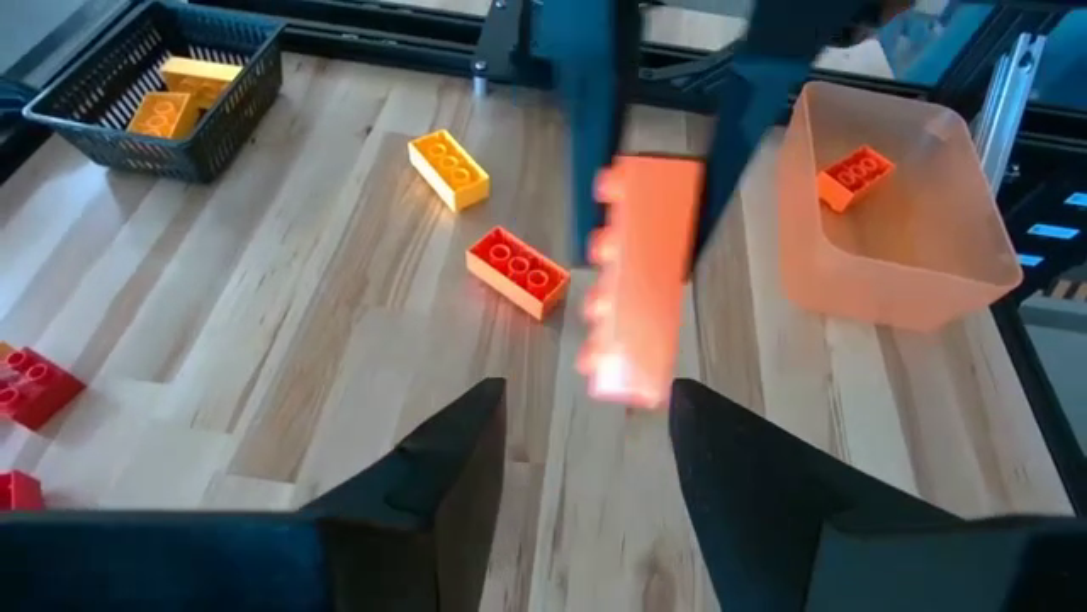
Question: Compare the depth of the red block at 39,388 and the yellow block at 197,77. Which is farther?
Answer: The yellow block

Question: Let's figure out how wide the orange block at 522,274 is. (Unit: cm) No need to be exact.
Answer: 4 cm

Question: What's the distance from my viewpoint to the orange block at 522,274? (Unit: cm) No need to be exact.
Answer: 37 cm

